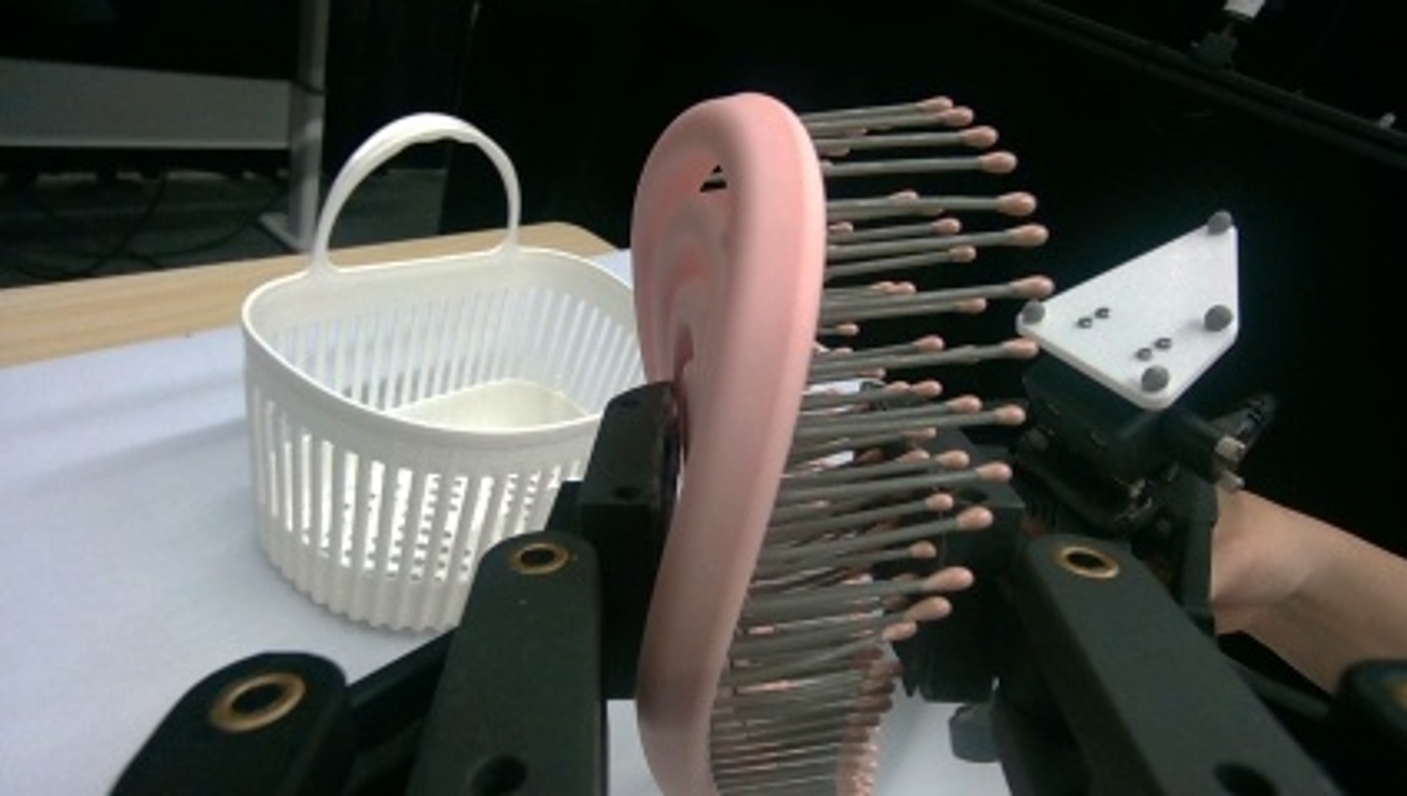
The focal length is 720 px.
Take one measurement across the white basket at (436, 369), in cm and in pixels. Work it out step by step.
True size ≈ 15.8 cm
Edge pixels: (272, 562), (520, 247)
Size in pixels = √((520 − 272)² + (562 − 247)²) = 401 px
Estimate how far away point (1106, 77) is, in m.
1.102
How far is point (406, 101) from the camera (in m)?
2.152
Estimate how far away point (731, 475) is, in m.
0.063
